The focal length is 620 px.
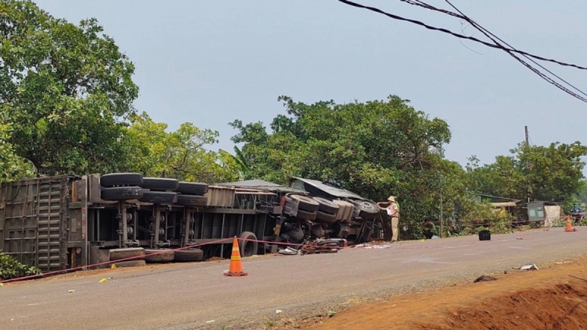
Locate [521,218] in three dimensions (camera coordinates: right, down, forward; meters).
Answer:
(18.20, 4.24, 49.19)

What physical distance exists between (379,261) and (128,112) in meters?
13.4

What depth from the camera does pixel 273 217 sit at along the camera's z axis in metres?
20.0

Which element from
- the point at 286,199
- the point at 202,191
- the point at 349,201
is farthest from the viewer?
the point at 349,201

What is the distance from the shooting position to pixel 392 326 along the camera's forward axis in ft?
23.2

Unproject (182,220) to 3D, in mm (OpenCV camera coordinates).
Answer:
(-2996, 1502, 16688)

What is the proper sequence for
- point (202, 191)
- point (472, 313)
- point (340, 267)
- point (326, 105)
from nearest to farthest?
point (472, 313)
point (340, 267)
point (202, 191)
point (326, 105)

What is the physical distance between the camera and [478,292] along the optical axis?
9797 millimetres

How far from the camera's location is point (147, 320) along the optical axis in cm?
746

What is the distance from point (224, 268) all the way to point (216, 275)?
53.9 inches

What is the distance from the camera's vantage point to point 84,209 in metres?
14.0

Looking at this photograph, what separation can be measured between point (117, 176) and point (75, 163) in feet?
25.2

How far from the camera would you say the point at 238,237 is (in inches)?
722

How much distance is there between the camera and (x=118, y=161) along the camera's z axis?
23094 millimetres

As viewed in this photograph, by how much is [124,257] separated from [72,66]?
1033 cm

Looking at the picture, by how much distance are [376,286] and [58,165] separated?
48.5ft

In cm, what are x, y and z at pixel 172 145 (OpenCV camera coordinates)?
(-707, -115, 3612)

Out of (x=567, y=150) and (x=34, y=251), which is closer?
(x=34, y=251)

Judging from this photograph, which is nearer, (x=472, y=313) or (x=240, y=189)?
(x=472, y=313)

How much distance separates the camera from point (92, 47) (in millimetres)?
22844

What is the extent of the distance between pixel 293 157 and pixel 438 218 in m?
8.64

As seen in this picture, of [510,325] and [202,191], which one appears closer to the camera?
[510,325]

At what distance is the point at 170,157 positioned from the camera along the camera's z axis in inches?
1414
